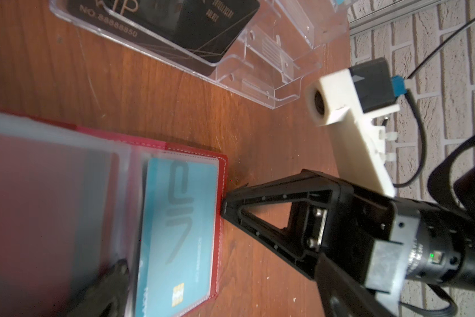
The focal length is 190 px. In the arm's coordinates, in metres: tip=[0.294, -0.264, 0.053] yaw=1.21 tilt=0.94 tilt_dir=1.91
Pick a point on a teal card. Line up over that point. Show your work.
Teal card: pixel (180, 202)
Where the gripper would land: (181, 250)
Offset right in the picture ≈ -0.003 m
Offset up in the picture ≈ 0.027 m
Picture right, in the arm's axes = (cos(yaw), sin(yaw)) = (cos(1.21), sin(1.21)) = (0.353, 0.936)
Picture up, in the arm's axes = (-sin(yaw), cos(yaw)) = (-0.936, 0.353)
Move = offset right * picture right + offset up * picture up = -0.003 * (0.353, 0.936) + 0.027 * (-0.936, 0.353) = (-0.026, 0.007) m
Goal = tip + move = (0.294, -0.264) + (-0.026, 0.007) = (0.268, -0.257) m
Length of the move = sqrt((-0.026)^2 + 0.007^2) = 0.027 m
Lined up to begin with (within 0.02 m)? 0.027 >= 0.02, so no
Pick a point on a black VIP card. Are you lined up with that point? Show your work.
Black VIP card: pixel (199, 15)
Where the gripper would land: (181, 250)
Offset right in the picture ≈ -0.007 m, after correcting for the viewing angle (in raw pixels, the point is right of the landing spot)
Offset up in the picture ≈ 0.124 m
Picture right, in the arm's axes = (cos(yaw), sin(yaw)) = (cos(1.21), sin(1.21)) = (0.353, 0.936)
Picture up, in the arm's axes = (-sin(yaw), cos(yaw)) = (-0.936, 0.353)
Move = offset right * picture right + offset up * picture up = -0.007 * (0.353, 0.936) + 0.124 * (-0.936, 0.353) = (-0.119, 0.037) m
Goal = tip + move = (0.294, -0.264) + (-0.119, 0.037) = (0.175, -0.227) m
Length of the move = sqrt((-0.119)^2 + 0.037^2) = 0.125 m
Lined up (within 0.02 m)? 0.125 >= 0.02, so no
